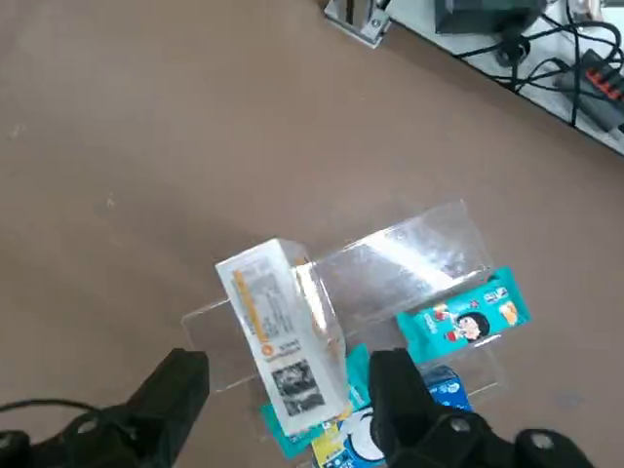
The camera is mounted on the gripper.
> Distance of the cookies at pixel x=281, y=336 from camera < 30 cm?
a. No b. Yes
b
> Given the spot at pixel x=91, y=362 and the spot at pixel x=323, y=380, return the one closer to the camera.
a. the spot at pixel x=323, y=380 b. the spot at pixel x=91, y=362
a
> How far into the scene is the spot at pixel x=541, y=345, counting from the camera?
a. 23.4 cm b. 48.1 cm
b
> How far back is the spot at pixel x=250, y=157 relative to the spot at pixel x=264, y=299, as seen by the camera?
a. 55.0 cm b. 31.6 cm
b
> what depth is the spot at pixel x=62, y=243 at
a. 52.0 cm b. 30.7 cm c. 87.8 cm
a
